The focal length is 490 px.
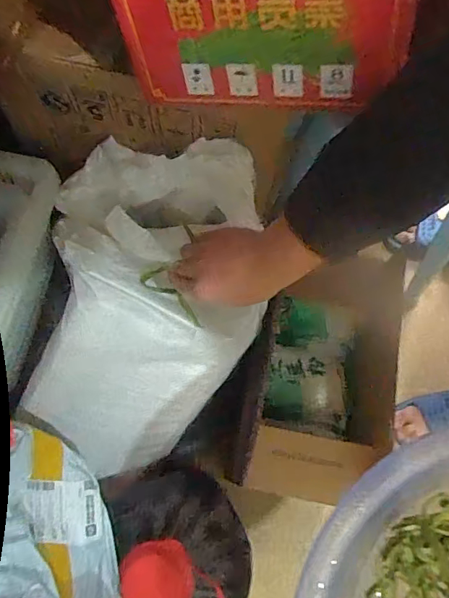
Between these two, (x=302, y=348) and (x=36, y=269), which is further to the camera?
(x=302, y=348)

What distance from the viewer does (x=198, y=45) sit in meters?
0.395

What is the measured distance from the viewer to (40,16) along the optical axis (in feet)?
1.609

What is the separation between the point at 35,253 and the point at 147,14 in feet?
1.039

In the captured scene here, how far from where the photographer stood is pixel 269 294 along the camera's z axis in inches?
19.05

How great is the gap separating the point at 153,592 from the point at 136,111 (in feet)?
1.702

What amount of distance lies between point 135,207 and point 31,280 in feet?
0.514

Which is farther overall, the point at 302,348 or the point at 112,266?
the point at 302,348

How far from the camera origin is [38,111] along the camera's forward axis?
1.969ft

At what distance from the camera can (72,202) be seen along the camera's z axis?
62.2 centimetres

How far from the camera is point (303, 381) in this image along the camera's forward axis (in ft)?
2.708

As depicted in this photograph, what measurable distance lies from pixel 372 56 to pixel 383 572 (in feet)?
1.286

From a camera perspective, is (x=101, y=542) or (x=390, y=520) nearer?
(x=390, y=520)

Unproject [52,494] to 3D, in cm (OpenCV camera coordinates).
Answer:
(-18.7, 21.4, 53.5)

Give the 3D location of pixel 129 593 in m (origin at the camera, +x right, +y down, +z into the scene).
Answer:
(-0.097, 0.299, 0.497)

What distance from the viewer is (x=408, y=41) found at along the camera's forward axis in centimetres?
35.0

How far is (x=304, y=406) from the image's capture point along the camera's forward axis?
2.660 ft

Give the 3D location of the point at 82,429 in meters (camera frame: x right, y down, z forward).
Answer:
(-0.182, 0.168, 0.629)

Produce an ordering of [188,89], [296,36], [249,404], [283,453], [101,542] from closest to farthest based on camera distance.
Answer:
1. [296,36]
2. [188,89]
3. [101,542]
4. [283,453]
5. [249,404]

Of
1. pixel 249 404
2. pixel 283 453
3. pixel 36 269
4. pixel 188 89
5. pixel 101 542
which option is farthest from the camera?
pixel 249 404

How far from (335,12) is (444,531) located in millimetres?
382

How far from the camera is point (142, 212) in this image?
0.644 metres

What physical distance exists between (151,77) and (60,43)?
0.452ft
